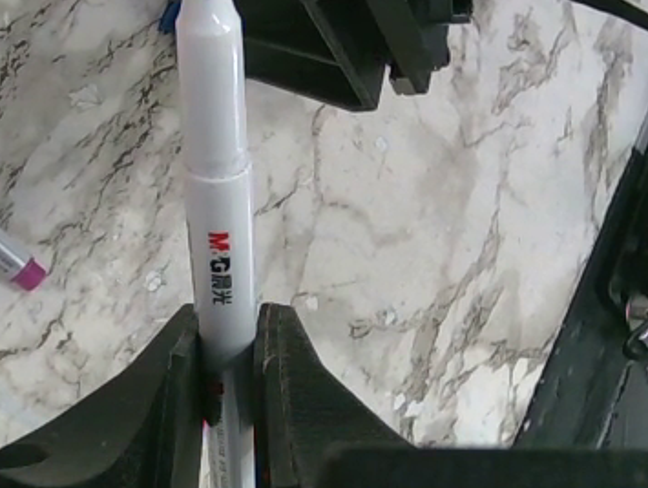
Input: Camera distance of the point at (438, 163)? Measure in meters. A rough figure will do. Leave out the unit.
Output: 0.36
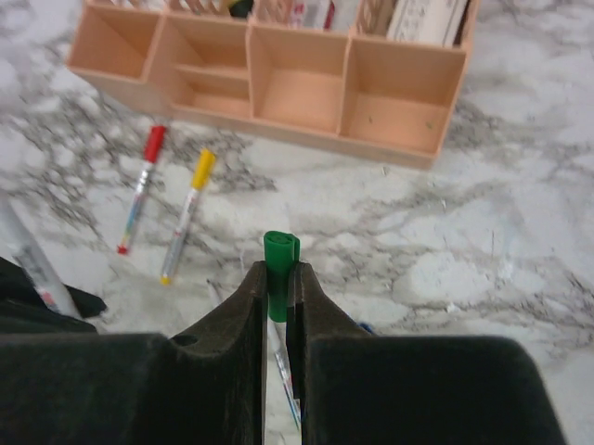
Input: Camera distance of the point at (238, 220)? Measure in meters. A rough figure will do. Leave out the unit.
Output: 0.36
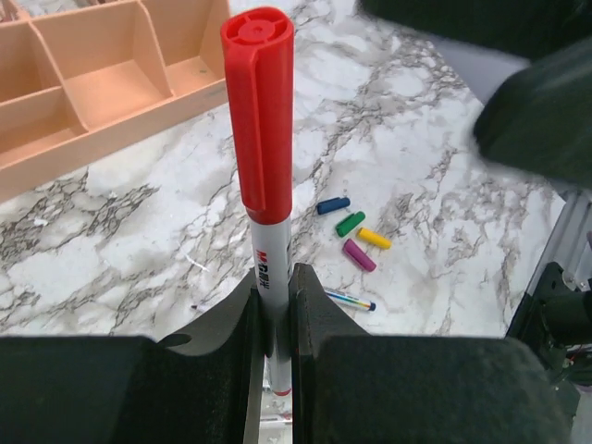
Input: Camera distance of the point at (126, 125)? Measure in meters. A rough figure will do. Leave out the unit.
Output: 0.30
